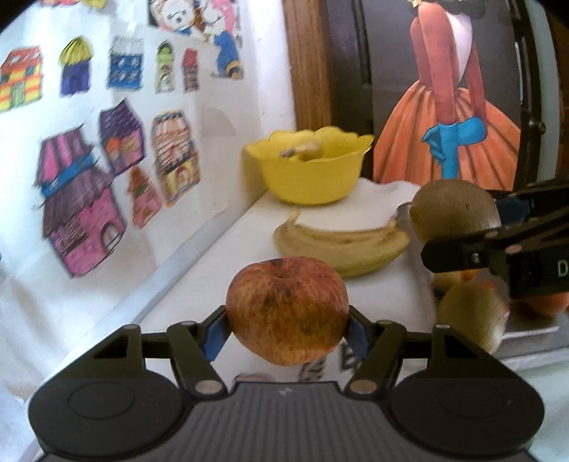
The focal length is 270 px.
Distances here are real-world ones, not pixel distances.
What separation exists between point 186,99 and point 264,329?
297mm

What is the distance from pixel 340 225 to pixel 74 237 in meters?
0.330

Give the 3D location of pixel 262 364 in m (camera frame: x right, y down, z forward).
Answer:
(-0.018, 0.089, 0.184)

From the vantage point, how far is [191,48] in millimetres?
256

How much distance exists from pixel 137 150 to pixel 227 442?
256 mm

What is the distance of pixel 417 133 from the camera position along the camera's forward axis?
2.245 ft

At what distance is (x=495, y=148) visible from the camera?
0.655 metres

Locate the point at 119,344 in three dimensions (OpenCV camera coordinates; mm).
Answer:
(-62, 36, 78)

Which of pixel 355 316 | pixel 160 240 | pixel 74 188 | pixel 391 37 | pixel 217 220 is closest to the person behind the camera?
pixel 355 316

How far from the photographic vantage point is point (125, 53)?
0.165 metres

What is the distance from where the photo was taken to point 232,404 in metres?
0.051

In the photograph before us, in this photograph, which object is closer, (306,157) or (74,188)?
(74,188)

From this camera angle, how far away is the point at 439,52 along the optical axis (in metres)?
0.536

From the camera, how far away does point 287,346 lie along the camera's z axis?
0.115m

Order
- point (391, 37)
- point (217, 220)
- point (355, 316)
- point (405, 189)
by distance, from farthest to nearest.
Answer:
point (391, 37) → point (405, 189) → point (217, 220) → point (355, 316)

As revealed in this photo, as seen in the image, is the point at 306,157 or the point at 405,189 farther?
the point at 405,189

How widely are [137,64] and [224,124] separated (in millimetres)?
198

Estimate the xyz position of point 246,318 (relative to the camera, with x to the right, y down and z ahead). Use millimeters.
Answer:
(-19, 34, 119)

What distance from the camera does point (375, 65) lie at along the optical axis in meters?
0.596

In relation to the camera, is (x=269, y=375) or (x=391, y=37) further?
(x=391, y=37)

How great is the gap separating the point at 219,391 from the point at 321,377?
13.3 cm

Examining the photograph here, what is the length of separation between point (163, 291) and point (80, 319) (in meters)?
0.115

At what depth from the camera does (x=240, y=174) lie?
0.444 meters
